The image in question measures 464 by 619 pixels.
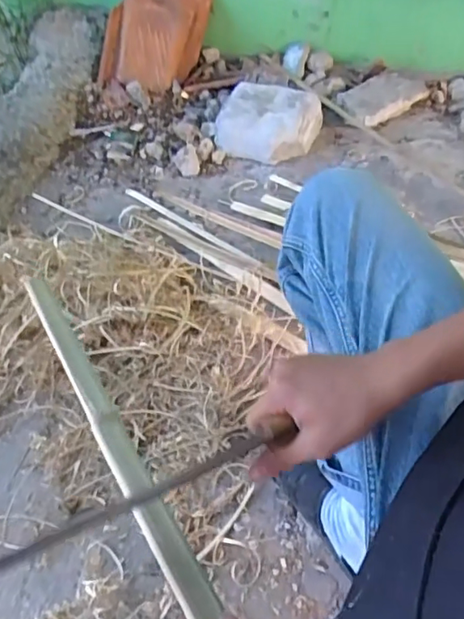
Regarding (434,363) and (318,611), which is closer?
(434,363)

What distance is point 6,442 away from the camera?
0.918 m

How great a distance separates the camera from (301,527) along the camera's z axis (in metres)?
0.767

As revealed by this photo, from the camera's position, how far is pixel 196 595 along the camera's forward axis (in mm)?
386

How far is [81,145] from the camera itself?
146.3 centimetres

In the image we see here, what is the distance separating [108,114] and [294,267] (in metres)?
1.139

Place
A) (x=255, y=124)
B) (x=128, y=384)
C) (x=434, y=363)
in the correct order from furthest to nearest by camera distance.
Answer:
(x=255, y=124)
(x=128, y=384)
(x=434, y=363)

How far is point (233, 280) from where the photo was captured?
1077 mm

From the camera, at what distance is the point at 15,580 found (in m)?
0.786

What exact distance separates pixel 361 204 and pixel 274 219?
2.023ft

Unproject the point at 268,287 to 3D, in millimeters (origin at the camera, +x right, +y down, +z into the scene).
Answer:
(71, -43, 1031)

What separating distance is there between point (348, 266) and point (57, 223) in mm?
883

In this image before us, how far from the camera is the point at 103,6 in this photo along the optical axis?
185.4 centimetres

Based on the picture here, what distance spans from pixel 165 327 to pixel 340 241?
49.1 cm

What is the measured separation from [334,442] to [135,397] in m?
0.557

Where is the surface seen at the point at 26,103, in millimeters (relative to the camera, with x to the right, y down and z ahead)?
(-562, -568, 1509)

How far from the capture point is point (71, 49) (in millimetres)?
1624

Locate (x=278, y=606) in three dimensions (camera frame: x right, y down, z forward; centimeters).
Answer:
(6.1, 37.8, 71.5)

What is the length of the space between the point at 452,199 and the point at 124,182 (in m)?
0.783

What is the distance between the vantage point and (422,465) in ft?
1.235

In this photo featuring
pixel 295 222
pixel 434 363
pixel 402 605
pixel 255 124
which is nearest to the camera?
pixel 402 605

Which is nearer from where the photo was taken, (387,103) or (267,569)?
(267,569)

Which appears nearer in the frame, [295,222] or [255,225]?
[295,222]
